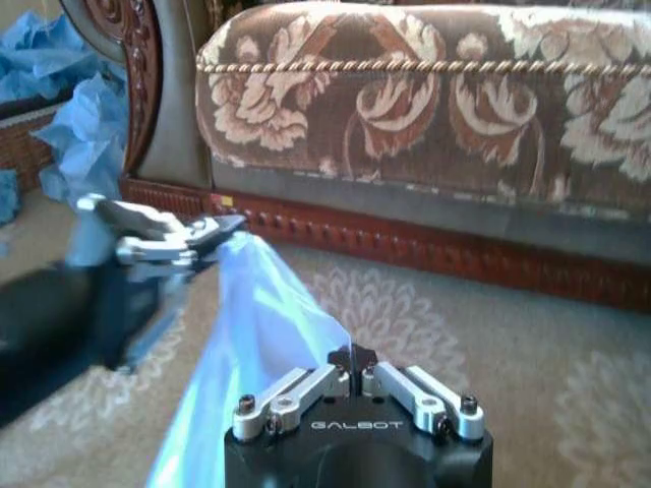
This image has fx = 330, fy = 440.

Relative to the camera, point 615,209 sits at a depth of 0.532m.
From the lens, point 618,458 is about 0.575m away.
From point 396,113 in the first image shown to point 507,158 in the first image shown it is 0.189m.
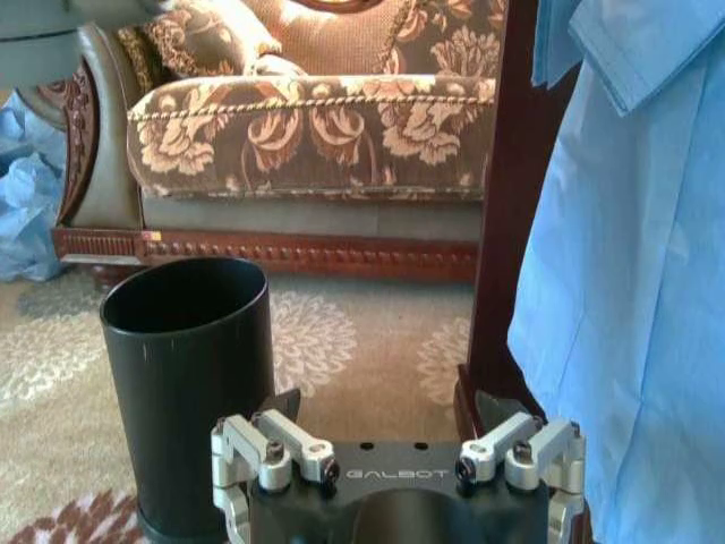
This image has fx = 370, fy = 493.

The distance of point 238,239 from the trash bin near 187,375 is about 0.621m.
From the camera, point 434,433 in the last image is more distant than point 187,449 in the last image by 0.219m.
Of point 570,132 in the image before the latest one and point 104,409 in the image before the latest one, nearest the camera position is point 570,132 in the image before the latest one.
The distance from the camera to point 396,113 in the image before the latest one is 0.558m.
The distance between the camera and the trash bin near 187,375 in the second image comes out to 0.455m.
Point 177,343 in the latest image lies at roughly 0.440m from the camera.
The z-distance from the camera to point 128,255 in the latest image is 1.048m.
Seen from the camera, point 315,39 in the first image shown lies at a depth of 0.571m.
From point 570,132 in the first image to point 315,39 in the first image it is 0.425m.
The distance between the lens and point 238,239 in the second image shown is 1.035m.
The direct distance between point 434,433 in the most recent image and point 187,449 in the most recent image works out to 0.430m.
